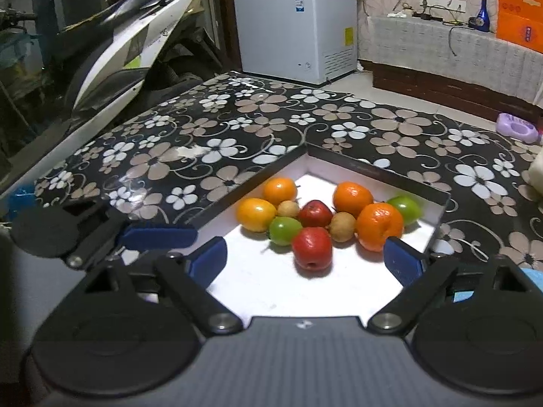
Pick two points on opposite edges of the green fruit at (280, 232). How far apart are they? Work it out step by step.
Physical size ~ 2.7 cm
Edge pixels: (273, 242), (292, 218)
Apparent size = sqrt((292 - 273)**2 + (242 - 218)**2) = 31 px
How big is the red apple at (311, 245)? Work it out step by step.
Physical size ~ 3.6 cm
Edge pixels: (311, 227), (311, 271)
Apparent size = 271 - 227 = 44 px
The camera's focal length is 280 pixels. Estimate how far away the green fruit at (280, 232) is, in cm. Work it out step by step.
Depth = focal length * physical size / apparent size = 280 * 2.7 / 31 = 24.4 cm
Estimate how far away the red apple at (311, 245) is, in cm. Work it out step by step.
Depth = focal length * physical size / apparent size = 280 * 3.6 / 44 = 22.9 cm
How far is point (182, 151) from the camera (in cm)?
41.0
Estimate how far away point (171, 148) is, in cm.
42.1
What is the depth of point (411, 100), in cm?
165.0
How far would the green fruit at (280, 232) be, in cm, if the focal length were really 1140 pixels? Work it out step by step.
Depth = focal length * physical size / apparent size = 1140 * 2.7 / 31 = 99.3 cm
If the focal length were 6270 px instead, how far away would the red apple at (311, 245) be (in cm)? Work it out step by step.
Depth = focal length * physical size / apparent size = 6270 * 3.6 / 44 = 513.0 cm
